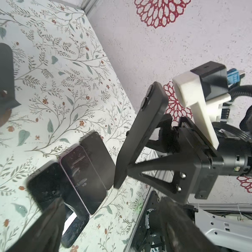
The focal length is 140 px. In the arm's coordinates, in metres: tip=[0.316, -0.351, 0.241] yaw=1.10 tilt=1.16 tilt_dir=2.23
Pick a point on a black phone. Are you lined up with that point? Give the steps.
Black phone: at (152, 104)
Where the gripper would land, going straight down: (16, 209)
Gap right in the picture ≈ 0.050 m
Gap up in the picture ≈ 0.097 m
Picture right, in the arm's axes = (cos(yaw), sin(yaw)) = (cos(1.10), sin(1.10)) = (0.454, 0.891)
Picture up, in the arm's axes = (-sin(yaw), cos(yaw)) = (-0.891, 0.454)
Move = gap right × picture right + gap up × picture up = 0.050 × (0.454, 0.891) + 0.097 × (-0.891, 0.454) = (-0.064, 0.089) m
Goal = tip + move = (0.316, -0.351) + (-0.064, 0.089) = (0.252, -0.262) m
Distance to move = √((-0.064)² + 0.089²) = 0.110 m
Lined up (within 0.02 m)? 0.110 ≥ 0.02, so no
